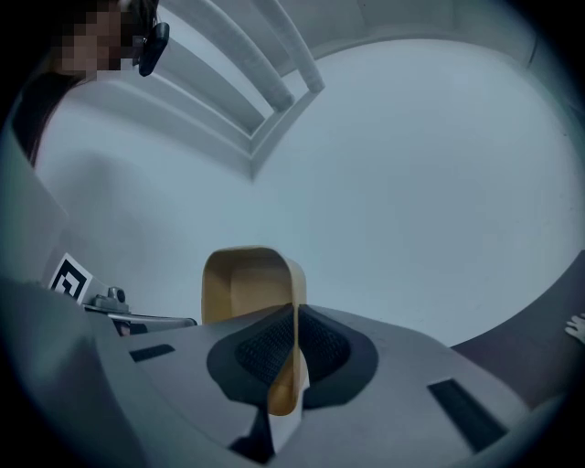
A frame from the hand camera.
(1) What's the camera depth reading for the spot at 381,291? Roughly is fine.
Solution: 15 inches
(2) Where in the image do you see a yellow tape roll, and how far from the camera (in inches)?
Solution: This photo doesn't show any yellow tape roll.
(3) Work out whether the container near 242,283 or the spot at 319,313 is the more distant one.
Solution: the container near 242,283
